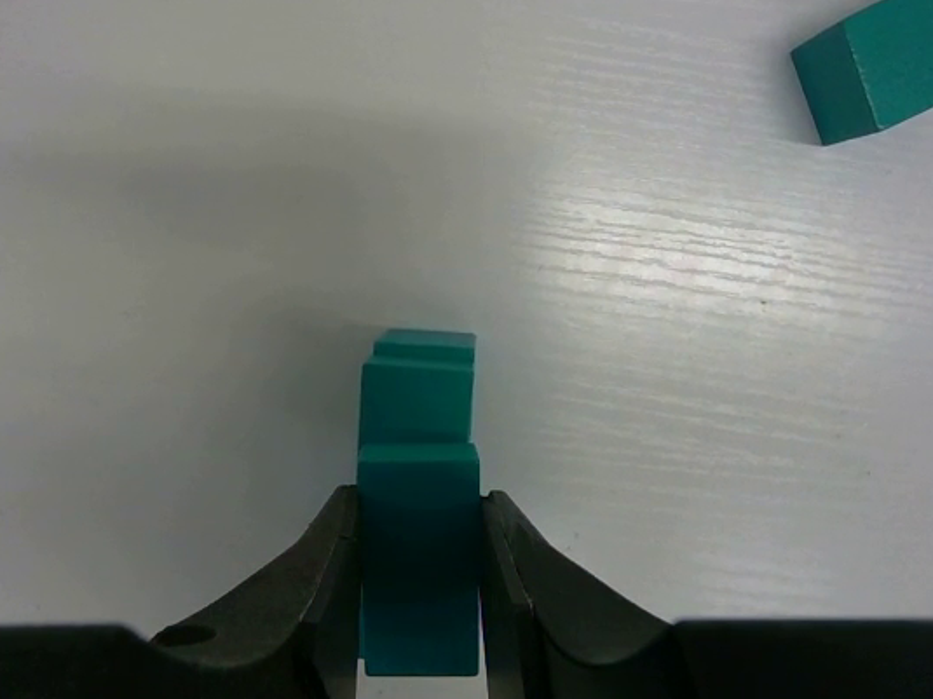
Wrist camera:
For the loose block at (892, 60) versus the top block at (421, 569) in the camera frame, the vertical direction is up.
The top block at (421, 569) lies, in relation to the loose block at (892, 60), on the left side of it in the image.
